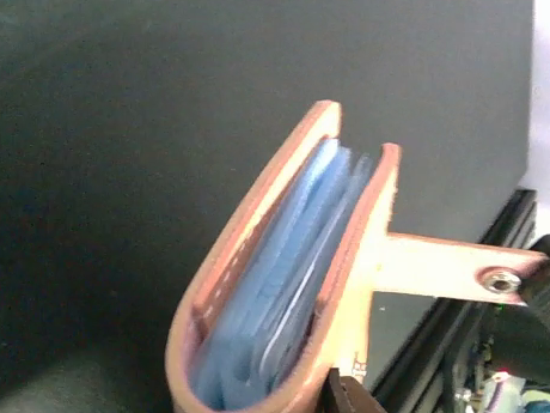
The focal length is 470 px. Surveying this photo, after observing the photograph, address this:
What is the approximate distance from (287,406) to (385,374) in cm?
23.6

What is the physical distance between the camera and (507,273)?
0.405 feet

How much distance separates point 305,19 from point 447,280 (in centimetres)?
10.6

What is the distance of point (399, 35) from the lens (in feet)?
0.80

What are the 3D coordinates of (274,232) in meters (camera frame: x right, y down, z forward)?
(0.000, 0.005, 0.086)

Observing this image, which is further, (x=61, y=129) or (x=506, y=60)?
(x=506, y=60)

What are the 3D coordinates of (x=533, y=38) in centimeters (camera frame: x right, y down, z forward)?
(32.2, -20.8, 60.0)

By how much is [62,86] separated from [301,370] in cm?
7.7

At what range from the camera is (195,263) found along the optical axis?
0.14 meters

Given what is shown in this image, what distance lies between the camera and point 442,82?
0.988 ft

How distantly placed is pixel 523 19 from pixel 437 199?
297mm

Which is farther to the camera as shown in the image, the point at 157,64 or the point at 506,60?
the point at 506,60

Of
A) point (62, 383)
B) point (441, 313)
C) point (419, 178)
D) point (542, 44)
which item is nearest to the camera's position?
point (62, 383)

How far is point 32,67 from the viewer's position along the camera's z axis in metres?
0.10

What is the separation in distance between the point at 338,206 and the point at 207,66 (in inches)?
2.59

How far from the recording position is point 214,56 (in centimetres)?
13.8

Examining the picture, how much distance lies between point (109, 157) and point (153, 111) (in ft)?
0.06

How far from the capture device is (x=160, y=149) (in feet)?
0.41

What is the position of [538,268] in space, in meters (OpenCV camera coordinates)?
(0.069, 0.016, 0.122)

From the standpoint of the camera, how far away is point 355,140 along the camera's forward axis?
0.21 meters

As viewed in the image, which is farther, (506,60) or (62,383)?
(506,60)

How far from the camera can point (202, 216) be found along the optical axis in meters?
0.14

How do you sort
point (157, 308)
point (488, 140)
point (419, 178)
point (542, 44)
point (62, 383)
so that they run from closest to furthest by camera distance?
point (62, 383) → point (157, 308) → point (419, 178) → point (488, 140) → point (542, 44)
